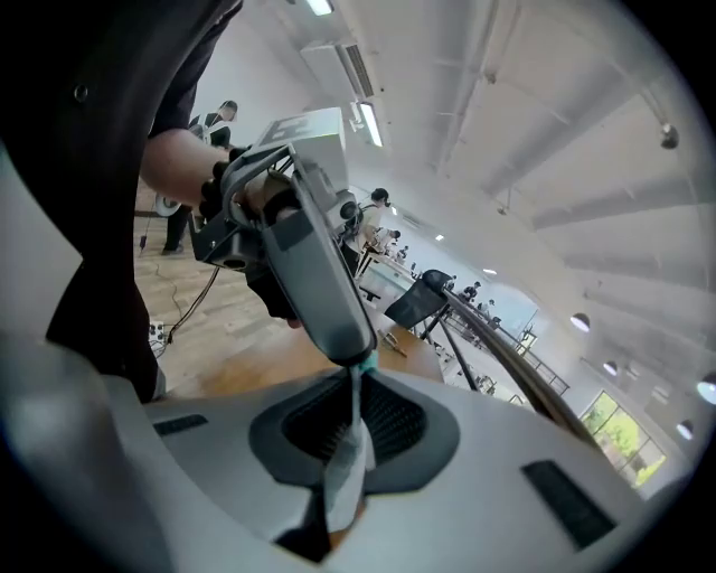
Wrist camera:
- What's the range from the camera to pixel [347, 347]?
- About 9 centimetres
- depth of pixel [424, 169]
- About 363 centimetres
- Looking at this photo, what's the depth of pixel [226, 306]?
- About 129 centimetres
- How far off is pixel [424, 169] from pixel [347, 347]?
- About 488 centimetres
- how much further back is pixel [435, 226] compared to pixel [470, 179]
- About 98 centimetres
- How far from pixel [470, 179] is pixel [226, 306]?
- About 505 centimetres
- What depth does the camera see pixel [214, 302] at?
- About 122 centimetres
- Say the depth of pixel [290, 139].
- About 10 centimetres
